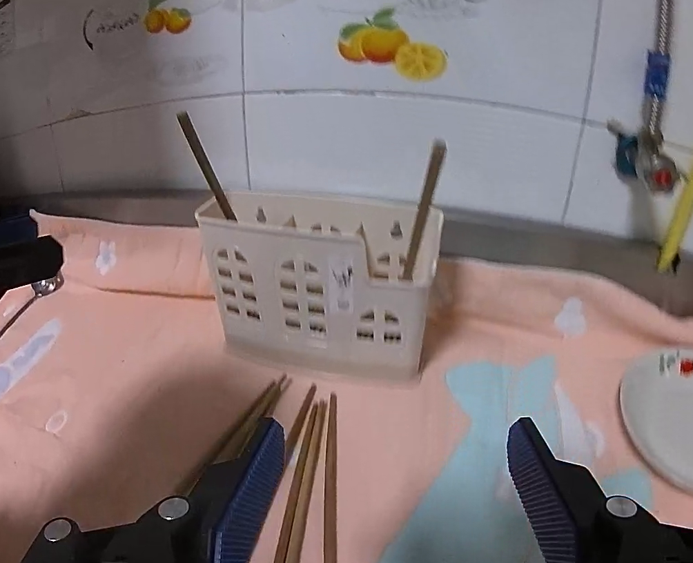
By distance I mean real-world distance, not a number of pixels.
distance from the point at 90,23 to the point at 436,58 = 415 millimeters
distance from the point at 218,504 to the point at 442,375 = 319 millimeters
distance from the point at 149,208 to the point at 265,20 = 251 millimeters
